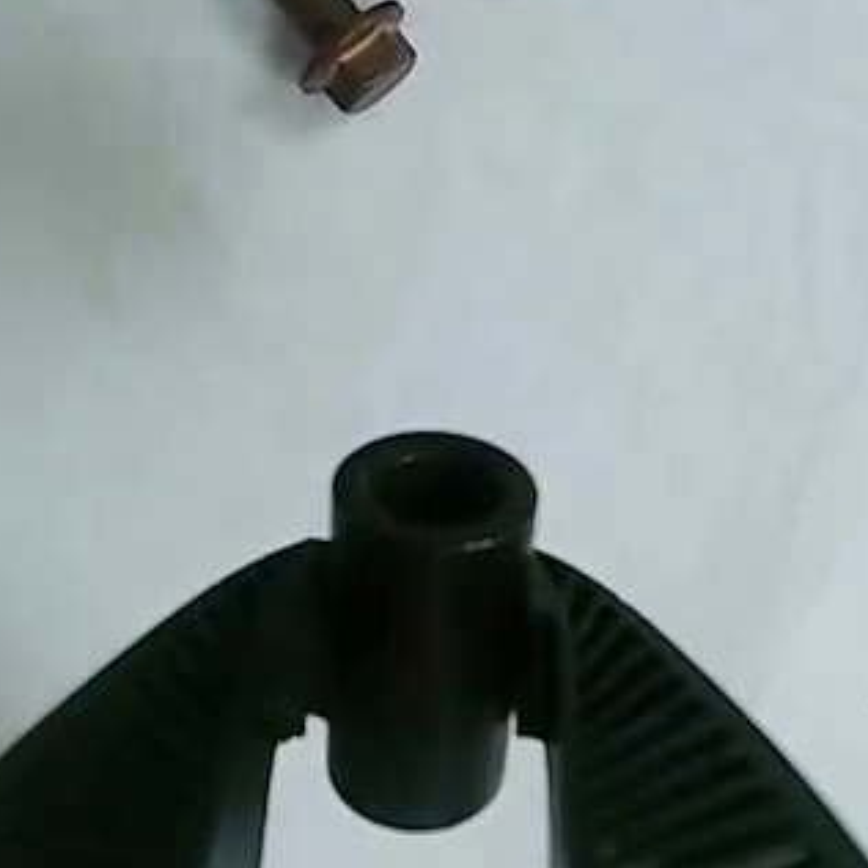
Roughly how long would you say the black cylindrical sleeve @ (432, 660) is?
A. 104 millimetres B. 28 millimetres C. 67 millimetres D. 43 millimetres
D

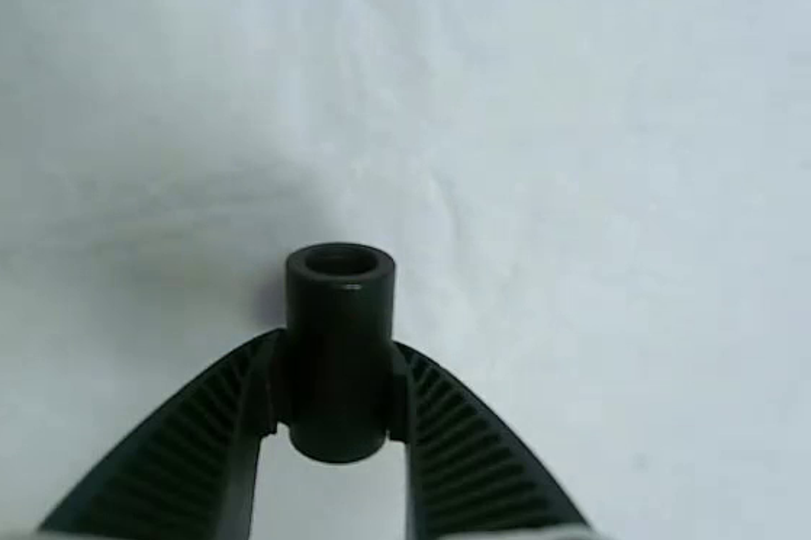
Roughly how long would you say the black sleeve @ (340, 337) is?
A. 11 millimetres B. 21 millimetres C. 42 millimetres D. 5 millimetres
C

